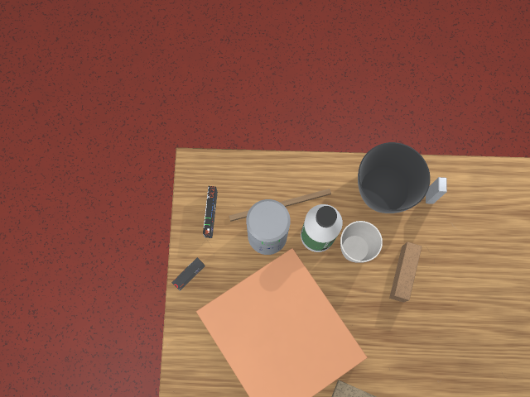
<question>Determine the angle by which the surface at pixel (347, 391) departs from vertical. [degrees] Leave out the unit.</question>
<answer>90</answer>
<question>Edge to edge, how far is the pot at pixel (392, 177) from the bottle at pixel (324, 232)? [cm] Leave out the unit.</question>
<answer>5.6</answer>
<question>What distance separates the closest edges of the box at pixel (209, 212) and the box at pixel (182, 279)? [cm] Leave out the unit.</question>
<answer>3.8</answer>
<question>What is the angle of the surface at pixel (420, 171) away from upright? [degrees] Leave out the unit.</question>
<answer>10</answer>
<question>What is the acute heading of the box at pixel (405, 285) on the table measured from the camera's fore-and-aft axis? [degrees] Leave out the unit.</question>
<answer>15</answer>
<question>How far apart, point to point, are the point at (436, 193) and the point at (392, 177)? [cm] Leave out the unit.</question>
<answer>9.3</answer>
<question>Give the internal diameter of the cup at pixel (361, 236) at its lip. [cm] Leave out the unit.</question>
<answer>6.2</answer>
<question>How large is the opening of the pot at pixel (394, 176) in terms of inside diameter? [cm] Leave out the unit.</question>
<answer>11.1</answer>
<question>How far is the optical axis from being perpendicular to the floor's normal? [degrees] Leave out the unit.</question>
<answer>75</answer>
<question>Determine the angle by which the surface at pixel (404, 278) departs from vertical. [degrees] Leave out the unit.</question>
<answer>89</answer>
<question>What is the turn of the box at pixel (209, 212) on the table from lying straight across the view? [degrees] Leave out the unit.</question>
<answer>85</answer>
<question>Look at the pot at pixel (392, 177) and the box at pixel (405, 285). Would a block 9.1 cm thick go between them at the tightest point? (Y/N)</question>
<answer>N.</answer>
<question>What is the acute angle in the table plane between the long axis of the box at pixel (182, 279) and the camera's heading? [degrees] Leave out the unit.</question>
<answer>43</answer>
